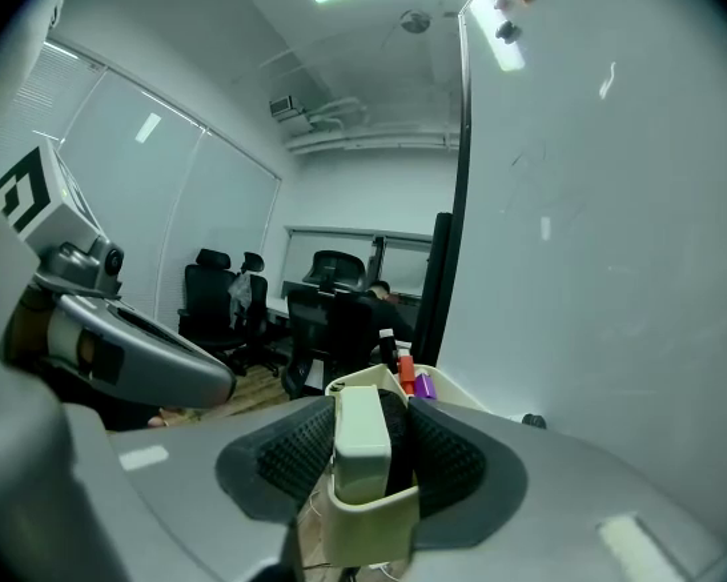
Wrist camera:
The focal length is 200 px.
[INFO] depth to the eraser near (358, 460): 0.2 feet
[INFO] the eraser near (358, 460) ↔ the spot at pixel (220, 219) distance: 8.2 feet
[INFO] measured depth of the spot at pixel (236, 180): 6.2 feet
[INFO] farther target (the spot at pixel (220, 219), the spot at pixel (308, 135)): the spot at pixel (308, 135)
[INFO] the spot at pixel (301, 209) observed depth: 8.6 feet
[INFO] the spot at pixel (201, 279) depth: 5.4 feet
